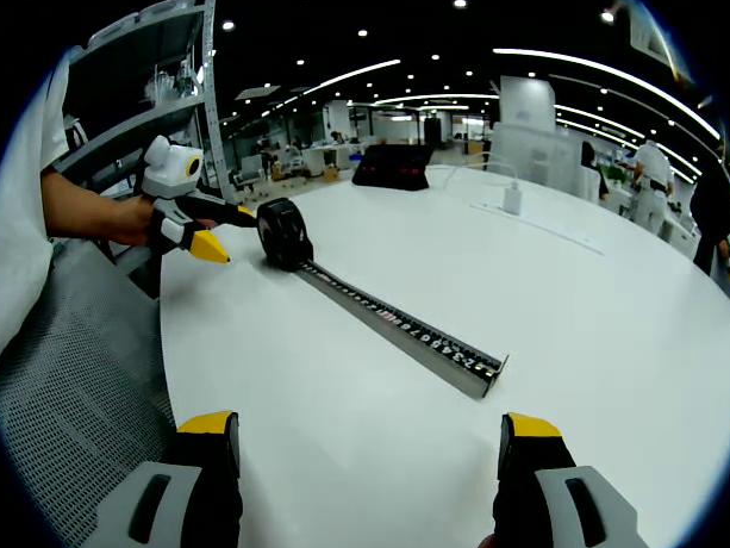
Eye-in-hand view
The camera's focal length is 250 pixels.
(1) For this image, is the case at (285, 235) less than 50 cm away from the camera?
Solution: yes
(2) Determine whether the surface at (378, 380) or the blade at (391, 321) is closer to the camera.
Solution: surface at (378, 380)
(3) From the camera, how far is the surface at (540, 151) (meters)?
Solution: 0.804
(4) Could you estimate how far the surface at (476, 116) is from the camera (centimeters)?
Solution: 453.1
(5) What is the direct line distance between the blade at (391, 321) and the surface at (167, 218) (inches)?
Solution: 10.1
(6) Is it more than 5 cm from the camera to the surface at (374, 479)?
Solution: yes
